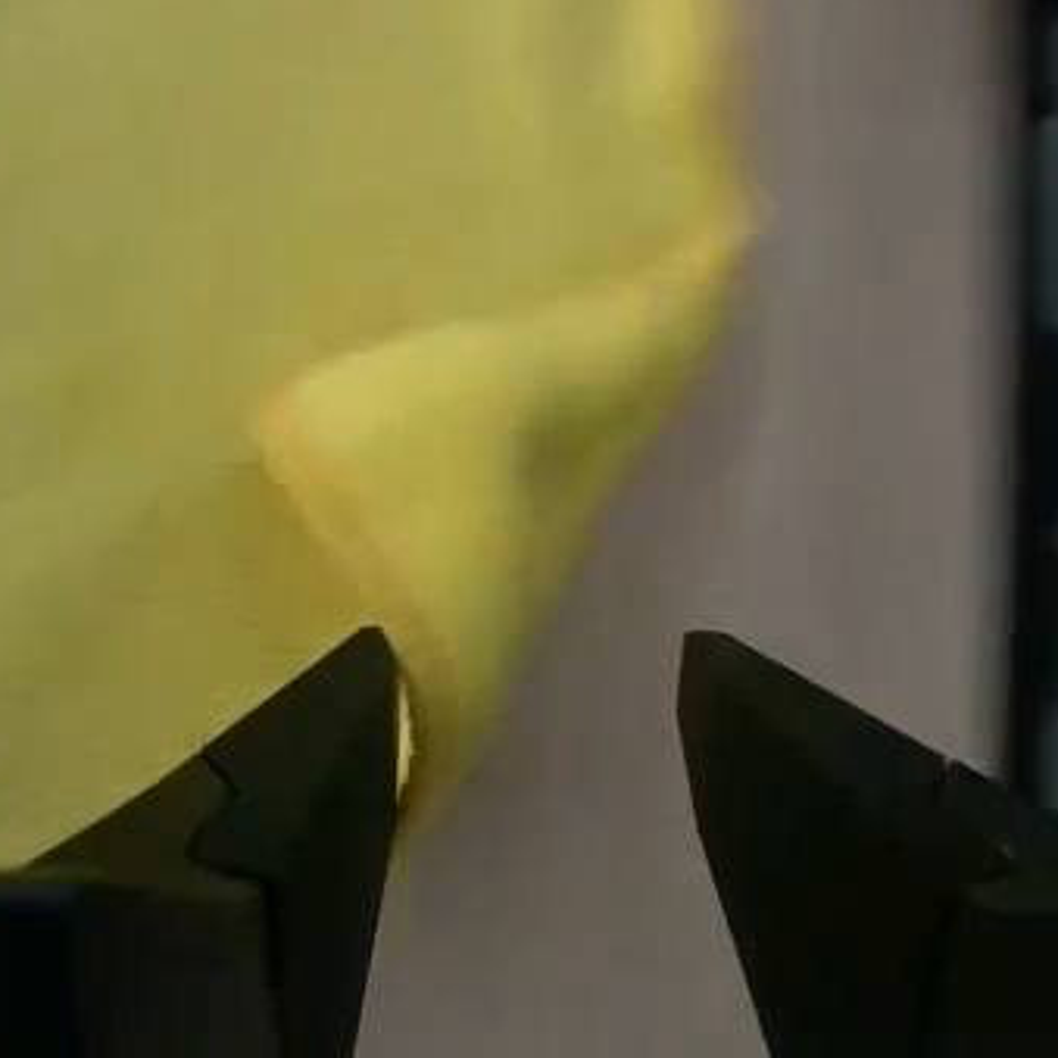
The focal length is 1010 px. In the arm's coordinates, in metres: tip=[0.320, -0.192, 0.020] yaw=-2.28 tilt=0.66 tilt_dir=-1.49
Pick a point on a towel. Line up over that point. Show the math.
Towel: at (460, 469)
Where the gripper would land: (429, 667)
Offset right in the picture ≈ 0.004 m
Offset up in the picture ≈ 0.027 m
Picture right, in the arm's axes = (cos(yaw), sin(yaw)) = (cos(-2.28), sin(-2.28)) = (-0.651, -0.759)
Picture up, in the arm's axes = (-sin(yaw), cos(yaw)) = (0.759, -0.651)
Move = offset right × picture right + offset up × picture up = 0.004 × (-0.651, -0.759) + 0.027 × (0.759, -0.651) = (0.018, -0.021) m
Goal = tip + move = (0.320, -0.192) + (0.018, -0.021) = (0.338, -0.213) m
Length of the move = √(0.018² + (-0.021)²) = 0.028 m
Lined up to begin with (within 0.02 m)? 0.028 ≥ 0.02, so no
